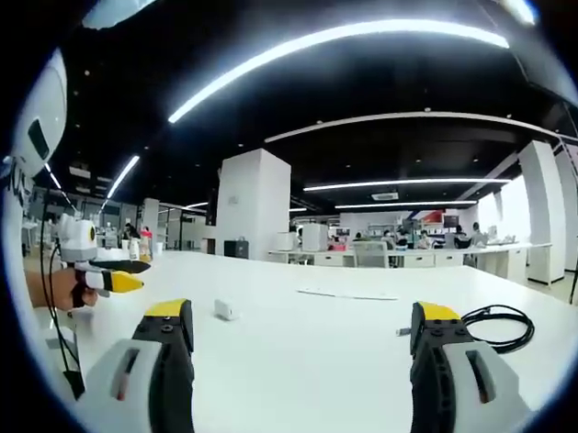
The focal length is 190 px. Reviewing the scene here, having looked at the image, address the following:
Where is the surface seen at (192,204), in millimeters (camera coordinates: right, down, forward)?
(-3018, -397, 5540)

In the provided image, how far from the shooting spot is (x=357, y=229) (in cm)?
547.6

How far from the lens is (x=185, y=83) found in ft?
5.978

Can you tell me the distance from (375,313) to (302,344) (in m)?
0.197

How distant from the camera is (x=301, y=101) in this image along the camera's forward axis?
236.2cm

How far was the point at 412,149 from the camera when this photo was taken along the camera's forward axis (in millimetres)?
3153

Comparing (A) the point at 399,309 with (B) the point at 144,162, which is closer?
(A) the point at 399,309

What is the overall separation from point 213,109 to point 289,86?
1.206m

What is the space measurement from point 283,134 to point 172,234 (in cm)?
493.6

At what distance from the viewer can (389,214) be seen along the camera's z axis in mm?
5247

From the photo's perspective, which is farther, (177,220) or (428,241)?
(177,220)

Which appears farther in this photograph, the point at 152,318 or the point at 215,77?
the point at 215,77

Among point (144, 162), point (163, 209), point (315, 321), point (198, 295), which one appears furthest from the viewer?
point (163, 209)

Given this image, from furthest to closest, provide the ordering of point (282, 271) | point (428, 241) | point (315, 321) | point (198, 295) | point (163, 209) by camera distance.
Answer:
point (163, 209) > point (428, 241) > point (282, 271) > point (198, 295) > point (315, 321)

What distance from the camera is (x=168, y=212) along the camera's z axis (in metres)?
5.736

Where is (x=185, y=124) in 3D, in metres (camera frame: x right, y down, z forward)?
(-1.803, -1.584, 2.721)

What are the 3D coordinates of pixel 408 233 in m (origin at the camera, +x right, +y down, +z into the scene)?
(3.610, 0.504, 5.086)

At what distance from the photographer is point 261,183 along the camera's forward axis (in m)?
3.460

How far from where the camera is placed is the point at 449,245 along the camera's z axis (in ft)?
8.227

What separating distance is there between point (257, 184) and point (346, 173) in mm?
2420

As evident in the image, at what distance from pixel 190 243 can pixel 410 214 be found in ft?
22.840

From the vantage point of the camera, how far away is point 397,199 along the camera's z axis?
5059 millimetres

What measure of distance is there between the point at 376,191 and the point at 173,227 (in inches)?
251.56
